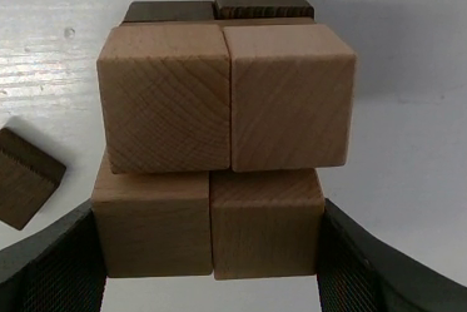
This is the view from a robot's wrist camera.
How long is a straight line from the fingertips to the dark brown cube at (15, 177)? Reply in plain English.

Measured at the fingertips, my distance to the dark brown cube at (15, 177) is 3.4 in.

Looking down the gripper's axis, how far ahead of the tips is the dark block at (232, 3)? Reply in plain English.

The axial distance from the jaws to the dark block at (232, 3) is 1.9 in.

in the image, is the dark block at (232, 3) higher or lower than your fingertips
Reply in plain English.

In the image, the dark block at (232, 3) appears higher than the fingertips.

